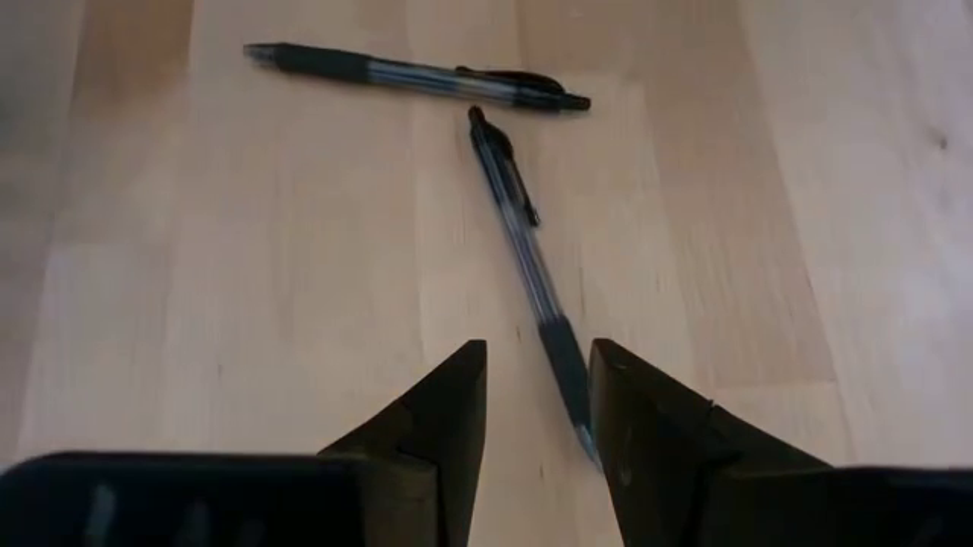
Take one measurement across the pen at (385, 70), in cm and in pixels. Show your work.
Real span ≈ 14.7 cm
Opposite edges: (244, 50), (589, 99)
Span in pixels = √((589 - 244)² + (99 - 50)²) = 348 px
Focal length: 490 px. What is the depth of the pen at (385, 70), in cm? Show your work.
Depth = focal length · real span / span in pixels = 490 · 14.7 / 348 = 20.7 cm
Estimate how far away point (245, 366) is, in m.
0.173
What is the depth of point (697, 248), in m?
0.182
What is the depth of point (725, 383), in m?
0.169
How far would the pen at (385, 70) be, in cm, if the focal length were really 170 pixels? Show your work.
Depth = focal length · real span / span in pixels = 170 · 14.7 / 348 = 7.2 cm
